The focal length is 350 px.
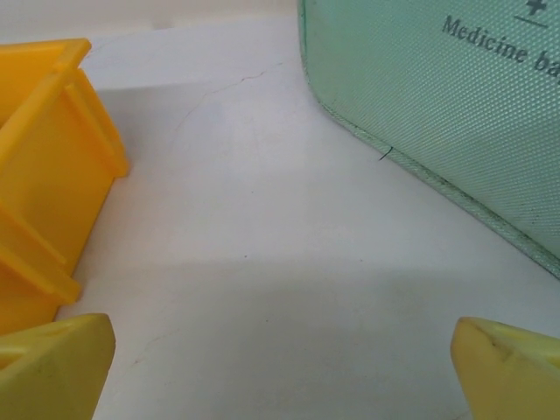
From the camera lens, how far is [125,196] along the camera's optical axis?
0.718 ft

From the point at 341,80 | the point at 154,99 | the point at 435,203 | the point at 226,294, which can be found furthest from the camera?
the point at 154,99

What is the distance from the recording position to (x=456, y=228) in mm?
182

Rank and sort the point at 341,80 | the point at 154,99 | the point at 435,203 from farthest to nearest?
the point at 154,99 > the point at 341,80 > the point at 435,203

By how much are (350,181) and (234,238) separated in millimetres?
78

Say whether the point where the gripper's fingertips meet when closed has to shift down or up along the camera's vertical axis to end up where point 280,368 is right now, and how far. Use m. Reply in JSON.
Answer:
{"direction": "down", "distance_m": 0.034}

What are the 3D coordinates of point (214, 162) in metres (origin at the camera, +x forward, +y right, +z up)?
(0.231, -0.043, 0.032)

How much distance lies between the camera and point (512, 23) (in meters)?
0.127

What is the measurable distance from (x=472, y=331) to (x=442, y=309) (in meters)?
0.077

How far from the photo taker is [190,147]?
242mm

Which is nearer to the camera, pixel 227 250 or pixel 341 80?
pixel 227 250

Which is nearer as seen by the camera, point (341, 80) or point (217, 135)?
point (341, 80)

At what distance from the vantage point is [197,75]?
30.0 centimetres

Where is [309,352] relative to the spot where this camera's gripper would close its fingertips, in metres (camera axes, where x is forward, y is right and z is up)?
(0.056, 0.012, -0.029)

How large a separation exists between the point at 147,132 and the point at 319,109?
0.130 metres

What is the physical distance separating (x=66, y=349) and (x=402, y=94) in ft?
0.600

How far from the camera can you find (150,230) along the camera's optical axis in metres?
0.200

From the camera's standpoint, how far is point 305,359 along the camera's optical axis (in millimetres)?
148

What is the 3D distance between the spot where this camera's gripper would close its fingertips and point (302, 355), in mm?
64

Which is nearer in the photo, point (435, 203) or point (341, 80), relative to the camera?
point (435, 203)

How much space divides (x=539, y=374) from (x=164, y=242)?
172mm

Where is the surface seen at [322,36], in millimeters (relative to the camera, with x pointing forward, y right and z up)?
(211, 27, 107)

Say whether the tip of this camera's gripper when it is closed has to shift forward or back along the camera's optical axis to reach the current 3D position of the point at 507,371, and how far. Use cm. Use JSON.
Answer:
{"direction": "back", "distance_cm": 2.0}

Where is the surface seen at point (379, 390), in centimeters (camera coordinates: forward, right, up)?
(13.8, 4.1, -7.3)

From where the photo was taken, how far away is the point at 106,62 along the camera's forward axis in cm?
33.2

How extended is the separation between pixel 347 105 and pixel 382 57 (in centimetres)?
4.6

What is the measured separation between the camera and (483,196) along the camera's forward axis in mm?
176
